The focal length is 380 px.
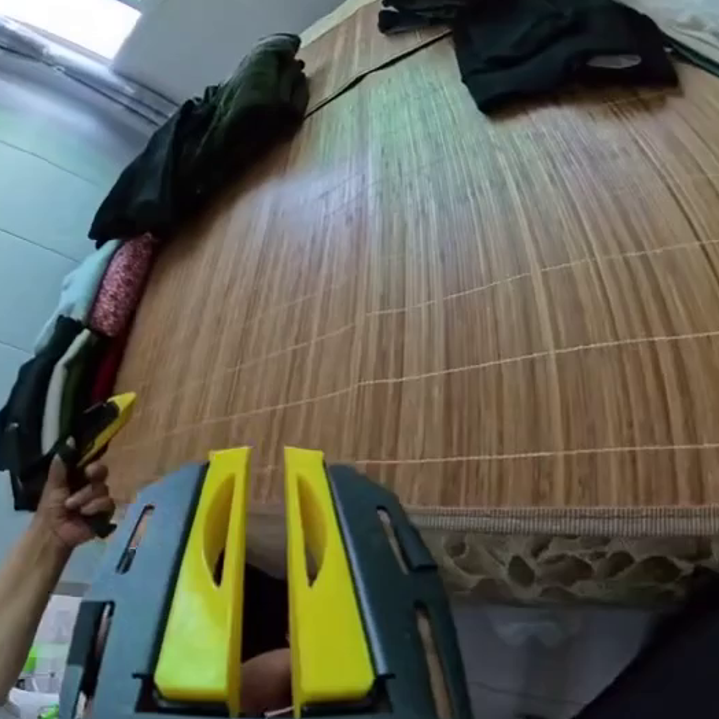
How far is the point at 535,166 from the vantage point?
1.207ft

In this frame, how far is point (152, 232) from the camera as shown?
42.65 inches

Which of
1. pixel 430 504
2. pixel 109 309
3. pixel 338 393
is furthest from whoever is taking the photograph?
pixel 109 309

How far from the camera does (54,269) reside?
1739 mm

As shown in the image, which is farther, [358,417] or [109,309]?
[109,309]

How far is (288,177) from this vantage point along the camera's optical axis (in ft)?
2.290

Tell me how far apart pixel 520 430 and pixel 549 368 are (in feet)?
0.165

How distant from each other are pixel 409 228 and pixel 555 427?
0.877 ft

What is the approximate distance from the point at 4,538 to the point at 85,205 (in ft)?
6.633

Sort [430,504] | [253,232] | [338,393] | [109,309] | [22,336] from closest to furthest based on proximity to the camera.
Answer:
1. [430,504]
2. [338,393]
3. [253,232]
4. [109,309]
5. [22,336]

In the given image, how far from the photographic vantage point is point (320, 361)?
414mm

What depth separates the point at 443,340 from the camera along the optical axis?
336 millimetres

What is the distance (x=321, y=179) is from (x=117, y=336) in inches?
31.20

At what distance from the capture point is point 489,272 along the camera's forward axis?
1.121 ft

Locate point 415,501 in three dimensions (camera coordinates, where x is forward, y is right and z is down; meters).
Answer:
(0.278, 0.045, 0.104)

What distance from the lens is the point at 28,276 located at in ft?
5.275

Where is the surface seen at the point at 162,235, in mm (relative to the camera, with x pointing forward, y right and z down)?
(1091, -580, -418)

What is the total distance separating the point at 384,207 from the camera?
473mm

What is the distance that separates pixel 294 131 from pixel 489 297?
0.700 m

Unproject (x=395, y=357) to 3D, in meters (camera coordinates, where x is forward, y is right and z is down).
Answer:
(0.356, 0.033, -0.003)

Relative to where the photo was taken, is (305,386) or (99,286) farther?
(99,286)

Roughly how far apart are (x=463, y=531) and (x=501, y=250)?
242mm

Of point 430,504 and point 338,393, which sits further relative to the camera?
point 338,393
